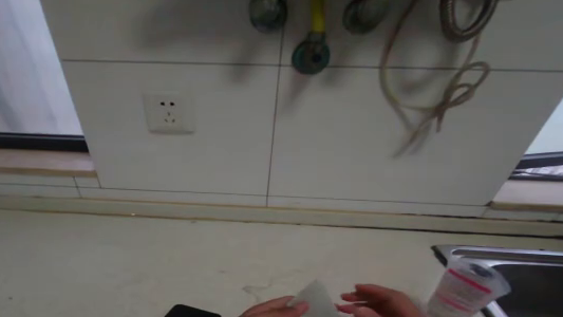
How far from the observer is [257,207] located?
707mm

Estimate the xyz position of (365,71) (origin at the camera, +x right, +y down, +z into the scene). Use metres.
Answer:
(0.126, -0.164, 0.624)

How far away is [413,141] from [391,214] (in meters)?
0.193

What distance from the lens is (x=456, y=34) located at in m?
0.539

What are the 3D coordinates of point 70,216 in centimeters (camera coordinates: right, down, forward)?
(-49.5, 17.2, 71.2)

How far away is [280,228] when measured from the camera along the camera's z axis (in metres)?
0.692

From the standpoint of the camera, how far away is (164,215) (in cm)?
71.4

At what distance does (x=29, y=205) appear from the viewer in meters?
0.714

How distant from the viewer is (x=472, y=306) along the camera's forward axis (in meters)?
0.360

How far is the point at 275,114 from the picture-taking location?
0.648 meters

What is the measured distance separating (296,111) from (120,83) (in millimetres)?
305

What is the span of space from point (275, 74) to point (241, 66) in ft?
0.185

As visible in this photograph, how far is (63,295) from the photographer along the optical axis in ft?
1.354

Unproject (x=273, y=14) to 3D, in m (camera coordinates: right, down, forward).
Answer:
(-0.017, -0.238, 0.552)

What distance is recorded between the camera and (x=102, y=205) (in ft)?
2.341
